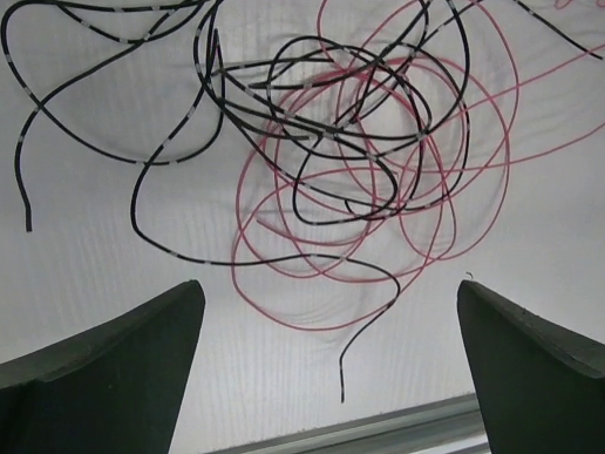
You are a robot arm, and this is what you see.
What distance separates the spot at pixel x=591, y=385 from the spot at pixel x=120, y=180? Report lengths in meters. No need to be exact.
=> Best guess: 0.18 m.
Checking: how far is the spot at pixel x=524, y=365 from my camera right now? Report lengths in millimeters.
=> I'd say 93 mm.
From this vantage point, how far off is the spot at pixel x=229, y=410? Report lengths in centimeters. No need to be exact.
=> Its depth is about 25 cm.
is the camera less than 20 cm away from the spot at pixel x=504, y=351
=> Yes
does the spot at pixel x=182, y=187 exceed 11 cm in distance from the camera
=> Yes
